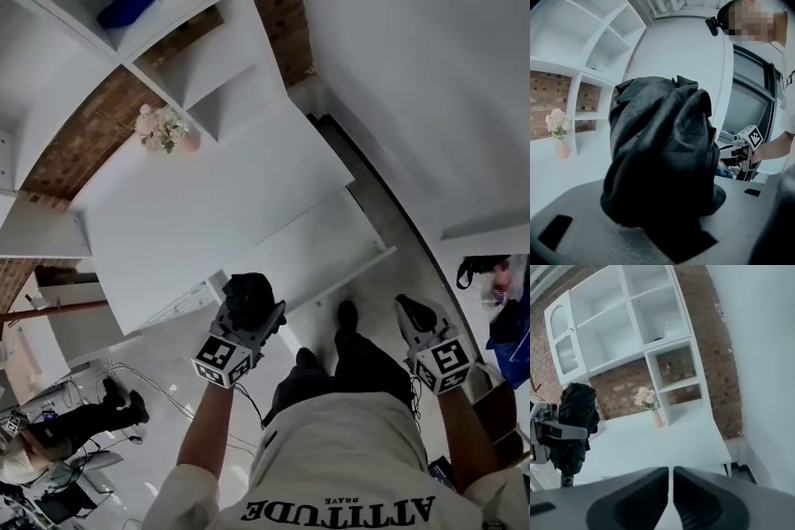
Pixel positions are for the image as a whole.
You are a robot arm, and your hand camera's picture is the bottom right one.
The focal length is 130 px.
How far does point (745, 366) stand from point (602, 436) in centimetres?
123.0

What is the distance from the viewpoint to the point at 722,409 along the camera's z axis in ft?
3.454

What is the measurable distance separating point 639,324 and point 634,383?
512 mm

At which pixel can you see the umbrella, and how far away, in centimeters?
(574, 415), 24.9 centimeters

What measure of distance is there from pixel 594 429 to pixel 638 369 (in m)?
0.829

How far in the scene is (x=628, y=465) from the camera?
1.879 feet

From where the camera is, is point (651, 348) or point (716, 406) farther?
point (716, 406)

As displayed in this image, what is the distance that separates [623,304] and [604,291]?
0.401 metres

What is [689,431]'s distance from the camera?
70.9 centimetres

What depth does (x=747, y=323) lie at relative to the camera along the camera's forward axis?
59.0 centimetres

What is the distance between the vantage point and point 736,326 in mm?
736

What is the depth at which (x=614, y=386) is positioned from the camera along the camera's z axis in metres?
1.142

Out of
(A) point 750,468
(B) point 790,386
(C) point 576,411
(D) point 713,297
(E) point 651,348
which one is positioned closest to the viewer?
(C) point 576,411

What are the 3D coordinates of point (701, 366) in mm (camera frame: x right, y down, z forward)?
(216, -176, 694)

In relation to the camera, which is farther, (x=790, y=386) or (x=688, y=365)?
(x=688, y=365)

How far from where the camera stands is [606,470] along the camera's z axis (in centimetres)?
56.9

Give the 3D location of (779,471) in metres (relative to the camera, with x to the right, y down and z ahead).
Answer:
(0.670, 0.419, 0.505)

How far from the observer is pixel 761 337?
514 mm
